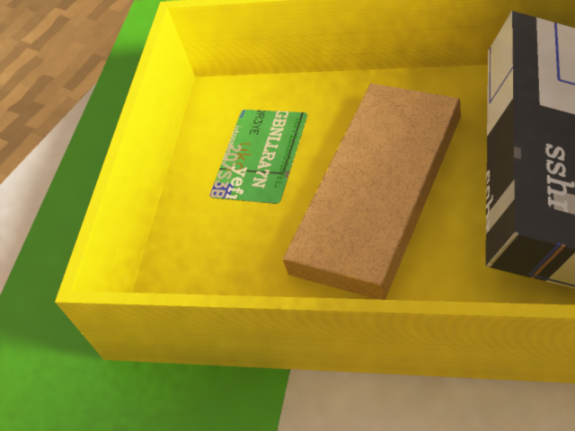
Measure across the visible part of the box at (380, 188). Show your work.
Actual size ≈ 7.0 cm
Endpoints: (328, 167), (423, 206)
Size in the image = √((423 - 328)² + (206 - 167)²) = 103 px
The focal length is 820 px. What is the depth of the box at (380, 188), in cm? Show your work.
Depth = focal length × actual size / size in the image = 820 × 7.0 / 103 = 55.7 cm
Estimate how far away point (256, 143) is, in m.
0.612
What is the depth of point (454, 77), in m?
0.612
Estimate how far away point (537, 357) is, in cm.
44.2
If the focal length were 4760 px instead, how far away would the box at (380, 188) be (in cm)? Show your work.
Depth = focal length × actual size / size in the image = 4760 × 7.0 / 103 = 323.5 cm
